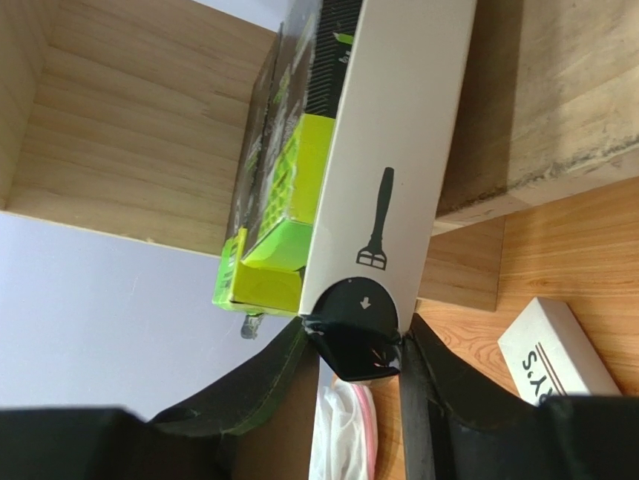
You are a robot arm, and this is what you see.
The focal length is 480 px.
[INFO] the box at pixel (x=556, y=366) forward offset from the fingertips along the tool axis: 3.2 inches
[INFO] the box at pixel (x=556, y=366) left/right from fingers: 5.6 inches right
